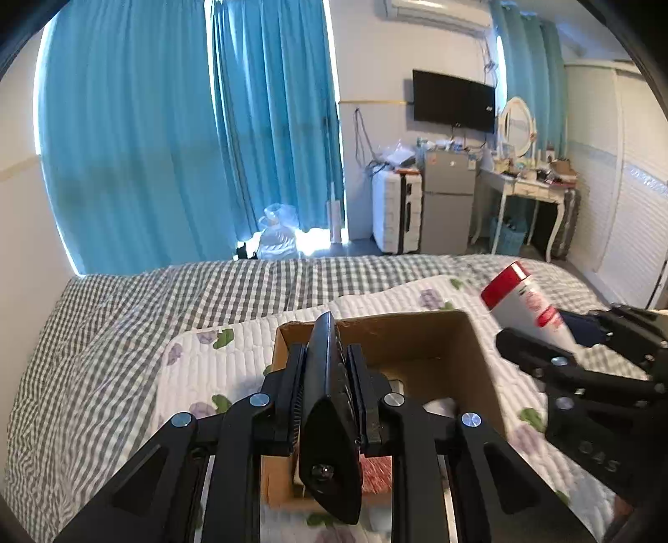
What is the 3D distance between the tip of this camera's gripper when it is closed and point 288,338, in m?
0.147

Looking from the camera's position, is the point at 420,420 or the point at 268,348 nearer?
the point at 420,420

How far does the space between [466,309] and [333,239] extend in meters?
1.738

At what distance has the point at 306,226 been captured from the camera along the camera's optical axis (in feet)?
6.857

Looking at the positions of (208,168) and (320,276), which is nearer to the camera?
(320,276)

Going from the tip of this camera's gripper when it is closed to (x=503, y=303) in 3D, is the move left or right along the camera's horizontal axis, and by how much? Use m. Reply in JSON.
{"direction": "right", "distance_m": 0.129}

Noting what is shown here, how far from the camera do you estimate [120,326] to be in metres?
0.371

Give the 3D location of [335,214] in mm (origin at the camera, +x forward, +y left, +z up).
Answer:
(2000, -85, 555)

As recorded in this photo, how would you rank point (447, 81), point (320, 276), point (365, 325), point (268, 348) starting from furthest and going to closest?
point (447, 81) → point (320, 276) → point (268, 348) → point (365, 325)

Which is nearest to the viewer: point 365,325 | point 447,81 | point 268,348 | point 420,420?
point 420,420

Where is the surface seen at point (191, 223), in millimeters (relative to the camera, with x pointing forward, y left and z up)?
(1327, 775, 355)

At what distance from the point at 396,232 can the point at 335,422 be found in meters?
1.718

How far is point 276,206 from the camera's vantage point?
1.968 metres

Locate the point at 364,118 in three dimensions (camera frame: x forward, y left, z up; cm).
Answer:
(157.4, -29.1, 120.1)

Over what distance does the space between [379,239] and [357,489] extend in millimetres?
1820

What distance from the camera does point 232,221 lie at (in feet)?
5.855

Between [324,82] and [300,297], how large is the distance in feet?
5.861

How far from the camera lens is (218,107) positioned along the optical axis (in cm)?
145.8

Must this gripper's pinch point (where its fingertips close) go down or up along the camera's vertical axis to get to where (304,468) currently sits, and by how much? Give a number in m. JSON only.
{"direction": "down", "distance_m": 0.021}

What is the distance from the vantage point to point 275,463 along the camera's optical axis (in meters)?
0.179

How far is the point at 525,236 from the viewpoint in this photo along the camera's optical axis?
1.784m

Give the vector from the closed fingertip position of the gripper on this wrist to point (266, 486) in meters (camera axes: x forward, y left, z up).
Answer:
(0.019, 0.044, -0.122)

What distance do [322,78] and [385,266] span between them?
1.726 meters

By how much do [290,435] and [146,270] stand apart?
1.232 metres

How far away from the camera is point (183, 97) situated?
3.376 ft

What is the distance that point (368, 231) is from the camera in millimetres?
2078

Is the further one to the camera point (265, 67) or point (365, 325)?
point (265, 67)
